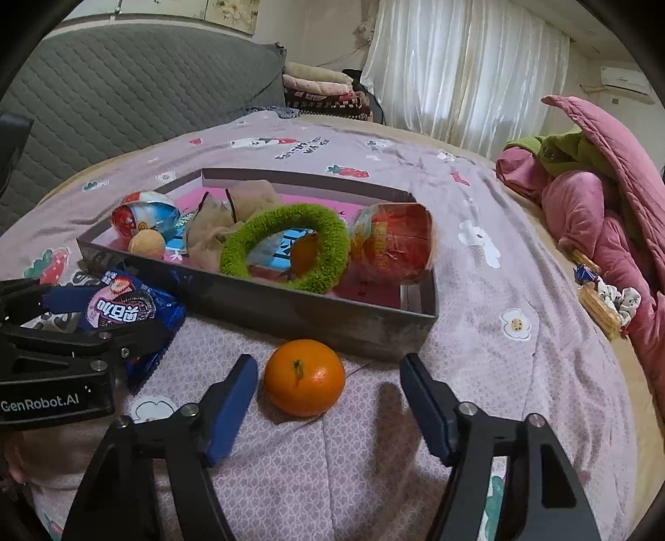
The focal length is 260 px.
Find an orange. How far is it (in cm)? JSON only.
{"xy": [303, 376], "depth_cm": 10.1}
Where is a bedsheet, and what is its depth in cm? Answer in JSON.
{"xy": [354, 472], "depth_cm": 9.1}
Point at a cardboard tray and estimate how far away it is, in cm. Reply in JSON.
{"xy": [356, 327], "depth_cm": 12.7}
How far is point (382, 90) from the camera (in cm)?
193.1
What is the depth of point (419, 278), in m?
0.14
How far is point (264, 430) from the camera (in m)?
0.10
